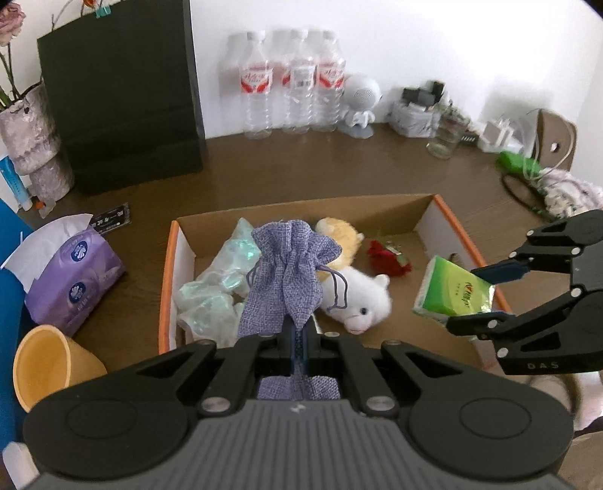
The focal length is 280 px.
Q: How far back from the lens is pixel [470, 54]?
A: Maybe 506 mm.
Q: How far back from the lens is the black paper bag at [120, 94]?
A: Maybe 312 mm.
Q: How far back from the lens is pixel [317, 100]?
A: Maybe 517 mm.
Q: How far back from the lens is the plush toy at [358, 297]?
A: Maybe 268 mm.
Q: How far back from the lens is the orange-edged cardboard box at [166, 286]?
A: Maybe 234 mm.
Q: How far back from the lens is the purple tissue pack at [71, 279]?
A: Maybe 240 mm.
